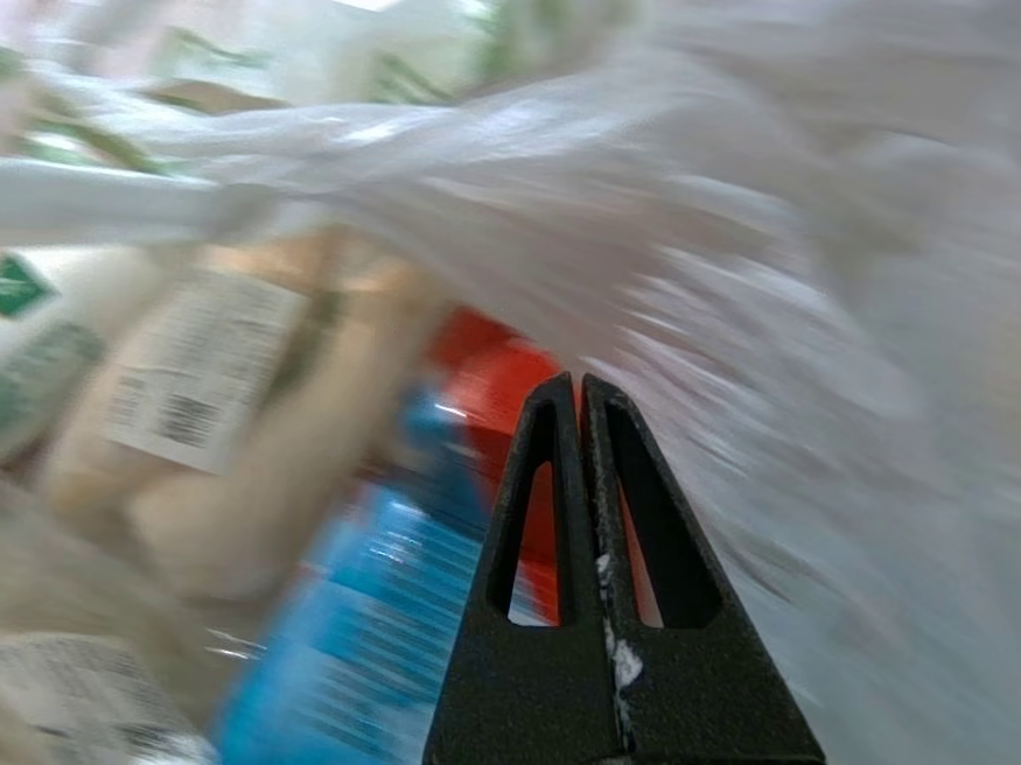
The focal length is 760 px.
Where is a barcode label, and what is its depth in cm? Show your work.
Position in the image: (253, 385)
Opposite edges: (157, 455), (237, 275)
Size in pixels = sqrt((237 - 157)^2 + (455 - 275)^2) = 197 px
Real size ≈ 6.1 cm
Depth = focal length * real size / size in pixels = 760 * 6.1 / 197 = 23.5 cm
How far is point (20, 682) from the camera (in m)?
0.180
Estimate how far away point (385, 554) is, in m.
0.161
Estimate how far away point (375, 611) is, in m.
0.156
